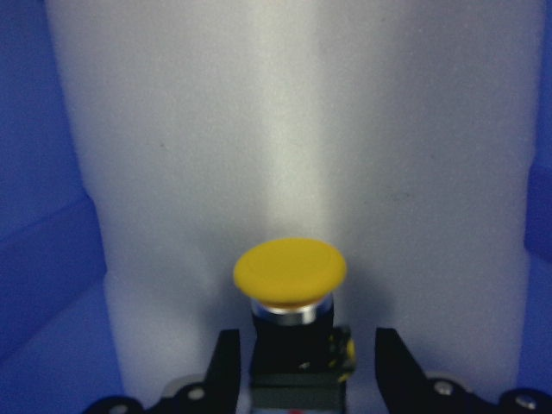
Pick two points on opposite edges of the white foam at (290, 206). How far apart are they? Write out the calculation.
True size ≈ 16.7 cm
Edges: (97, 206), (523, 206)
Apparent size = 523 − 97 = 426 px
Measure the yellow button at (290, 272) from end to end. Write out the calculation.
True size ≈ 4.0 cm
Edges: (234, 272), (345, 272)
Apparent size = 345 − 234 = 111 px
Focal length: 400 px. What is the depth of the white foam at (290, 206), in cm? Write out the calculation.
Depth = focal length × true size ÷ apparent size = 400 × 16.7 ÷ 426 = 15.7 cm
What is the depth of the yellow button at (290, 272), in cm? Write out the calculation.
Depth = focal length × true size ÷ apparent size = 400 × 4.0 ÷ 111 = 14.4 cm
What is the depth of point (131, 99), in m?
0.150
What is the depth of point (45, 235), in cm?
13.1
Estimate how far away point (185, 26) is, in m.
0.143
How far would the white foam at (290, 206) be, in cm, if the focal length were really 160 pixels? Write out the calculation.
Depth = focal length × true size ÷ apparent size = 160 × 16.7 ÷ 426 = 6.3 cm
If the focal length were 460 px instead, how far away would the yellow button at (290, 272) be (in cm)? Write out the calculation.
Depth = focal length × true size ÷ apparent size = 460 × 4.0 ÷ 111 = 16.6 cm
